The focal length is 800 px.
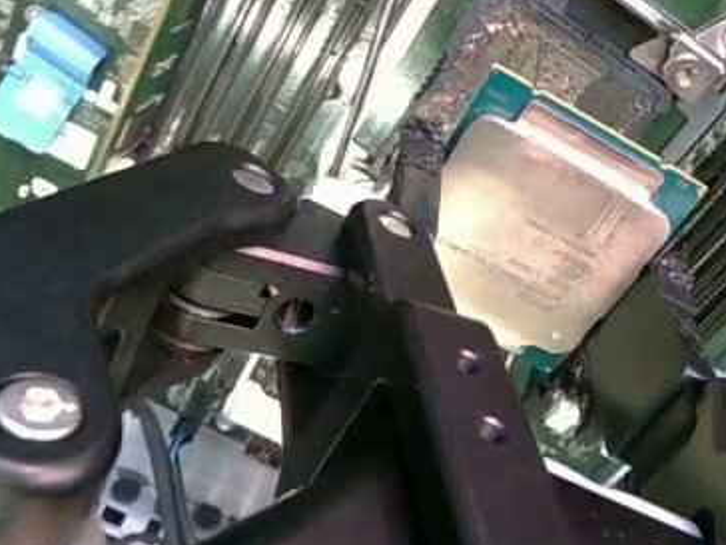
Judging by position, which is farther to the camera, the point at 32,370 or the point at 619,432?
the point at 619,432

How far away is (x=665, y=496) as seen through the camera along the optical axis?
0.108 metres

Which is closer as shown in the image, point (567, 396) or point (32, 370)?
point (32, 370)

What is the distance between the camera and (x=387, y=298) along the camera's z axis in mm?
94

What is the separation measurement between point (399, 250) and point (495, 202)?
0.040 m

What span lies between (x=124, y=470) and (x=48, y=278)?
9.70 inches

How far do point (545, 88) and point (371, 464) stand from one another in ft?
0.430

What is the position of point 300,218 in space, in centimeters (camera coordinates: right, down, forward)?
(-0.9, -0.8, 11.4)

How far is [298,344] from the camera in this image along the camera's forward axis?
10.8 cm

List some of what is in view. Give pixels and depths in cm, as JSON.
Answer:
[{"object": "cpu", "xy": [553, 218], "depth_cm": 14.0}]

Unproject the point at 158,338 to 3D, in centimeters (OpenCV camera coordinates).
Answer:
(-2.5, 0.8, 10.2)

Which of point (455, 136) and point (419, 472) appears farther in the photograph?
point (455, 136)

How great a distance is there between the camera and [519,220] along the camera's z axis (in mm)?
141

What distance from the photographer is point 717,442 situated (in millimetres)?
103

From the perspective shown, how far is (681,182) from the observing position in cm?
13.8

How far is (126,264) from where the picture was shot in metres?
0.084

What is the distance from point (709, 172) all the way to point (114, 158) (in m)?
0.141

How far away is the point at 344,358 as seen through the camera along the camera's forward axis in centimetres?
11.1
